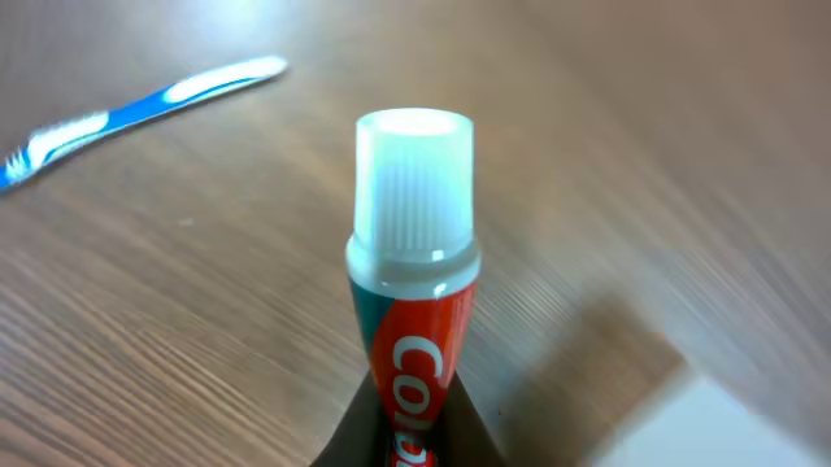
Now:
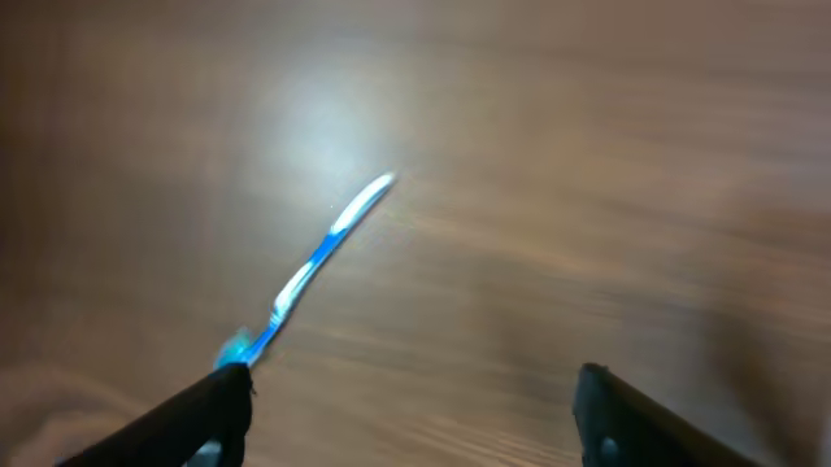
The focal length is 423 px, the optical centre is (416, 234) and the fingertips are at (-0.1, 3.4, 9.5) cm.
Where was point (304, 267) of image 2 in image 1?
[99, 118]
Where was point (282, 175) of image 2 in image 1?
out of view
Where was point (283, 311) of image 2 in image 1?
[37, 166]
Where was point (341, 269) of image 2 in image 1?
[149, 142]
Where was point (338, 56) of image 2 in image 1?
out of view
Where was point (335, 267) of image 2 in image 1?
[144, 137]
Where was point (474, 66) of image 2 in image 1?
out of view
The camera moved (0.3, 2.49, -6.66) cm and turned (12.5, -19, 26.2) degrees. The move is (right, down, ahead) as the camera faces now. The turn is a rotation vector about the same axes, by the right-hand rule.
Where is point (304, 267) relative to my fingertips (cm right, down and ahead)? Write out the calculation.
Same point in image 1: (99, 118)
Lens distortion: small
Corrected for the turn = (99, 118) rotated by (-12.5, 19, -26.2) degrees = (281, 319)
Parallax in y = 319 - 267 = 52 px
Pixels from centre = 319 - 234 = 85 px
Depth = (focal length * move down - pixels from centre * move ahead) / parallax = (423 * 2.49 - 85 * (-6.66)) / 52 = (1053.27 - (-566.1)) / 52 = 1619.37 / 52 = 31.1 cm
Right of the camera = (x - centre x) * depth / focal length = (304 - 416) * 31.1 / 423 = -8.2 cm
Down from the camera = (y - centre y) * depth / focal length = (267 - 234) * 31.1 / 423 = 2.4 cm
Offset = (right, down, depth) - fingertips = (-8.2, 2.4, 31.1) - (-0.1, 3.4, 9.5) = (-8.1, -1.0, 21.6) cm
Is that point where the fingertips would close? no
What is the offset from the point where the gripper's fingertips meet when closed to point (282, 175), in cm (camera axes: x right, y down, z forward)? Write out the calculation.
Same point in image 1: out of view, so can't triangulate
Estimated depth ~ 30.9 cm
Right of the camera = (x - centre x) * depth / focal length = (282 - 416) * 30.9 / 423 = -9.8 cm
Down from the camera = (y - centre y) * depth / focal length = (175 - 234) * 30.9 / 423 = -4.3 cm
Offset = (right, down, depth) - fingertips = (-9.8, -4.3, 30.9) - (-0.1, 3.4, 9.5) = (-9.7, -7.7, 21.4) cm
Is that point where the fingertips would close? no
